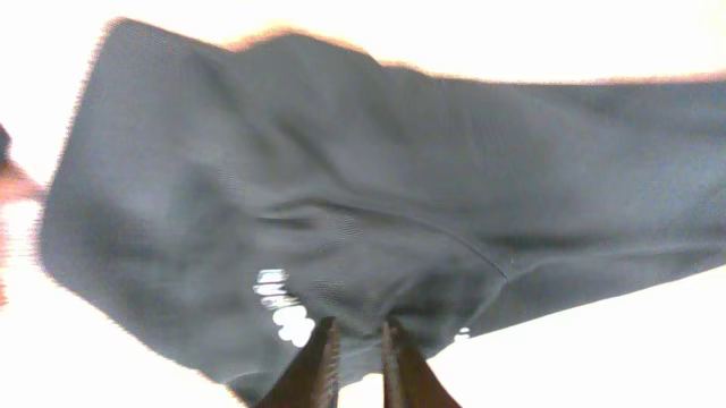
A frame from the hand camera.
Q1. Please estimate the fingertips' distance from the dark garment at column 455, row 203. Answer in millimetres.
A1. 147 mm

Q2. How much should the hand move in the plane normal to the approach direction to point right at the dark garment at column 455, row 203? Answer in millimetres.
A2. right by 57 mm, down by 27 mm

